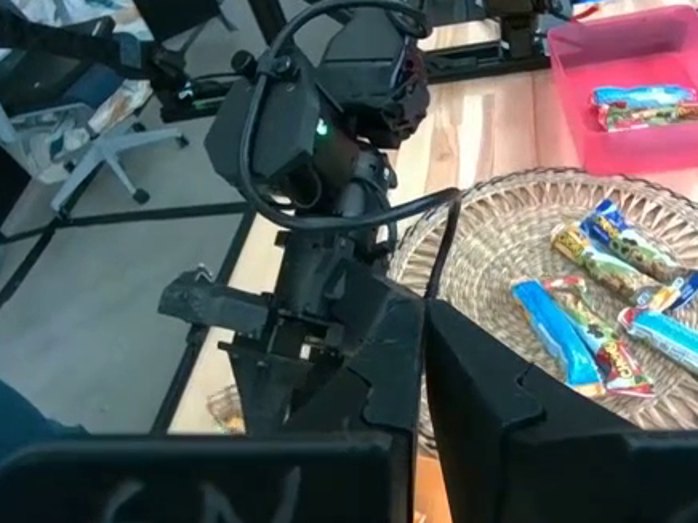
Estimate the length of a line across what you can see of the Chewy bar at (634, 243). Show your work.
True span: about 12.5 cm
Edge pixels: (595, 208), (692, 297)
Span in the image = sqrt((692 - 595)^2 + (297 - 208)^2) = 132 px
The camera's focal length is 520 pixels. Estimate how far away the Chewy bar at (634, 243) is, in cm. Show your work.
Distance = focal length * true span / span in the image = 520 * 12.5 / 132 = 49.2 cm
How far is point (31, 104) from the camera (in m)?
1.969
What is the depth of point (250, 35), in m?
3.298
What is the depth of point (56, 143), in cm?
270.0
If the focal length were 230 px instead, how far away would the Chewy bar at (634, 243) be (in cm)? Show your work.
Distance = focal length * true span / span in the image = 230 * 12.5 / 132 = 21.8 cm
